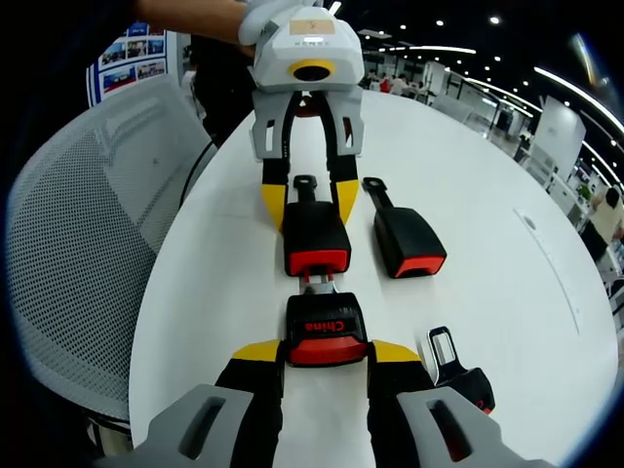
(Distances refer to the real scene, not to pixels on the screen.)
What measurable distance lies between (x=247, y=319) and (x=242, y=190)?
0.169 metres

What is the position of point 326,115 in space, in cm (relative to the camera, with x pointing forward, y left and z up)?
(15.7, -0.6, 11.2)

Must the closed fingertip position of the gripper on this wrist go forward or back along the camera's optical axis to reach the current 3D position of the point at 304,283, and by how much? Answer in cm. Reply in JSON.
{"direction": "forward", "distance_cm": 3.2}

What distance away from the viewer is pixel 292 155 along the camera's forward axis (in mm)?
318

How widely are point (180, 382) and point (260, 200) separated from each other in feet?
0.673

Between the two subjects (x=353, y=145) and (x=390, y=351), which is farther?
(x=353, y=145)

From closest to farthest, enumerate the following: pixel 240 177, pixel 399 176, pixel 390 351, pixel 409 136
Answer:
1. pixel 390 351
2. pixel 240 177
3. pixel 399 176
4. pixel 409 136

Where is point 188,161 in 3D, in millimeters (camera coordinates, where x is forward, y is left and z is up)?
(305, 240, 150)

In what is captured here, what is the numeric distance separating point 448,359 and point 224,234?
22.7 cm

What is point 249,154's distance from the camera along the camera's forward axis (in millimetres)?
320

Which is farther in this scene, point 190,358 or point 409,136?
point 409,136

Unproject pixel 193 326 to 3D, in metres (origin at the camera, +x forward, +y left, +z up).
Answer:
(0.131, 0.098, -0.065)

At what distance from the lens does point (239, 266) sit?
0.172 m

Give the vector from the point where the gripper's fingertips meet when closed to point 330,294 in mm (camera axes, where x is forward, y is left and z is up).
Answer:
(1, -3, 29)

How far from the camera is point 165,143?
258mm

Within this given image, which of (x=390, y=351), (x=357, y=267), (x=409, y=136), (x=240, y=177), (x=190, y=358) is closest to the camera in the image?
(x=390, y=351)

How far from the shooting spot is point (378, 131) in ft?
1.475

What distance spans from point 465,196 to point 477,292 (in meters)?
0.195

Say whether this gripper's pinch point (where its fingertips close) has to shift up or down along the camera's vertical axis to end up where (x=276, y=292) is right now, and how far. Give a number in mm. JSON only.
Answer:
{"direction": "up", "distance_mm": 22}

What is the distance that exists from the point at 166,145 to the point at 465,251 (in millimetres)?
480

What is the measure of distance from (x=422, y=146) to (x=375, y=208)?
0.316 metres

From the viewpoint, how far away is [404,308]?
15.3cm

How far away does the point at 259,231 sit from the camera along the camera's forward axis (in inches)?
7.89

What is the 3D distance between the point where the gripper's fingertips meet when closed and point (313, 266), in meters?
0.055

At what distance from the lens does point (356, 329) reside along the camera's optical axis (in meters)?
0.109

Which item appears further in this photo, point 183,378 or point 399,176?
point 399,176

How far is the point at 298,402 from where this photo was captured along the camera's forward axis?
0.104 meters
